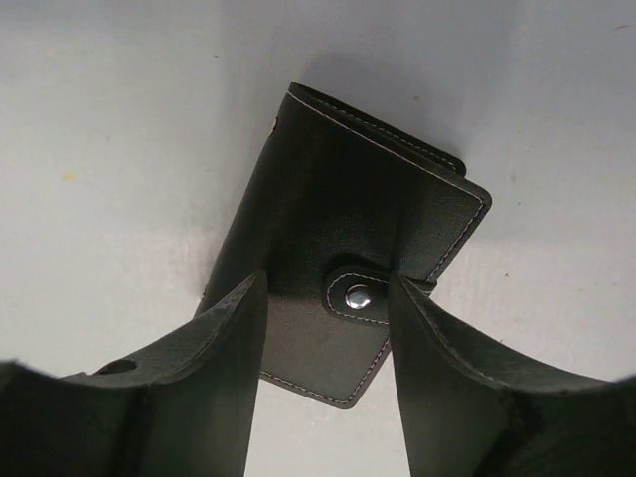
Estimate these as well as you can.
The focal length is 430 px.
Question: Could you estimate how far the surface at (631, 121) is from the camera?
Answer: about 5.9in

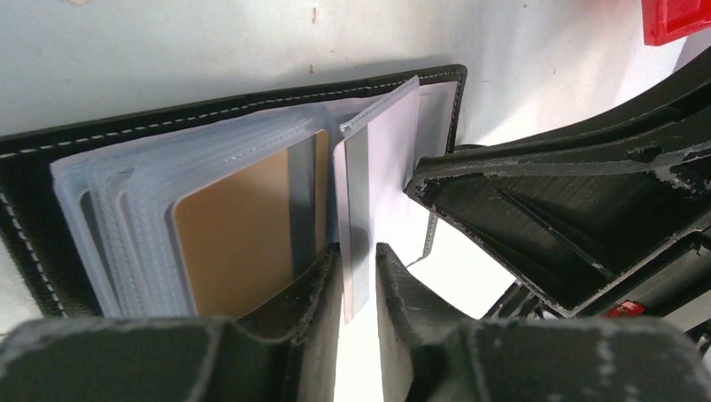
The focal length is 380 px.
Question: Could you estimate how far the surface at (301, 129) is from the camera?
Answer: about 4.1in

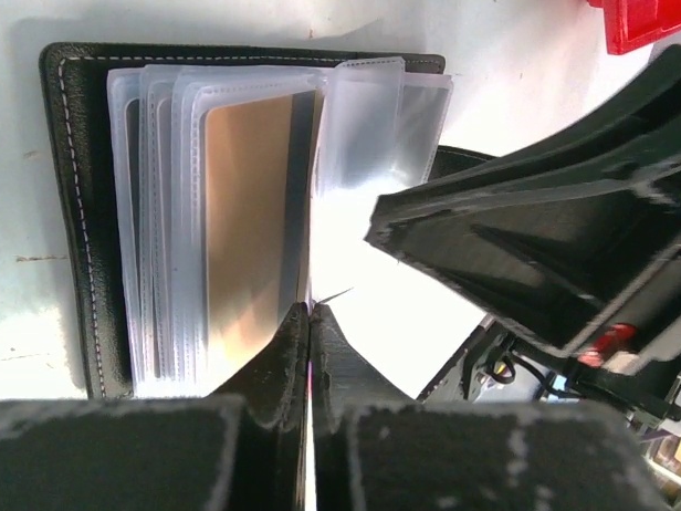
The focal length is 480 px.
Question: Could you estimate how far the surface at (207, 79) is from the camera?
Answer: about 4.2in

